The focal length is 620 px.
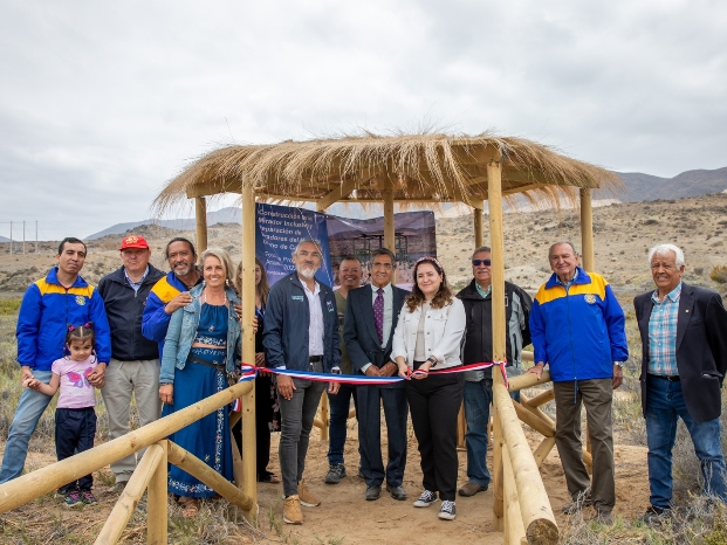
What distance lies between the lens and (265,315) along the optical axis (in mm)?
4873

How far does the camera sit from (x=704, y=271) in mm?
28956

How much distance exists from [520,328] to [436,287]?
1160 mm

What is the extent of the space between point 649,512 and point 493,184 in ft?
8.82

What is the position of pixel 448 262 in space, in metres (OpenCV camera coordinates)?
(5.13, -0.60, 37.13)

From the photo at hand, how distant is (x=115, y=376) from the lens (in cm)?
505

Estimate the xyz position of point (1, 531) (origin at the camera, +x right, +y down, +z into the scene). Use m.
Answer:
(-2.47, 1.77, 4.31)

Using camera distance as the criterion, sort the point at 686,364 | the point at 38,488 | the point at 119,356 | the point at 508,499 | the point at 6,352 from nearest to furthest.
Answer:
the point at 38,488 < the point at 508,499 < the point at 686,364 < the point at 119,356 < the point at 6,352

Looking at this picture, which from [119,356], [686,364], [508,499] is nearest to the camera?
[508,499]

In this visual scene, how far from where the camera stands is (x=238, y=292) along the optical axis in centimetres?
499

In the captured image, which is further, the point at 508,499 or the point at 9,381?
the point at 9,381

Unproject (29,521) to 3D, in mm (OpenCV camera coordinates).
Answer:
(-2355, 1757, 4445)

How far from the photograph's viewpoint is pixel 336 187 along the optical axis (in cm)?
675

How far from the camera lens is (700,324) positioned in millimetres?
4196

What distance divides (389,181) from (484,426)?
8.69ft

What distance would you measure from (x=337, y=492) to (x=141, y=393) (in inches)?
76.1

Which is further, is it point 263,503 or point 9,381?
point 9,381

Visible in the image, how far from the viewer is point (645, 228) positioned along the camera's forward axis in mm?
40381

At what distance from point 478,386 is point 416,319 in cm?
99

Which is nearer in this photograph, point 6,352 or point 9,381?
point 9,381

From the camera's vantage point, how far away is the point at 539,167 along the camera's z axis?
5.06 metres

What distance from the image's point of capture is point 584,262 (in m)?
5.77

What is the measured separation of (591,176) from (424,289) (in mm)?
1832
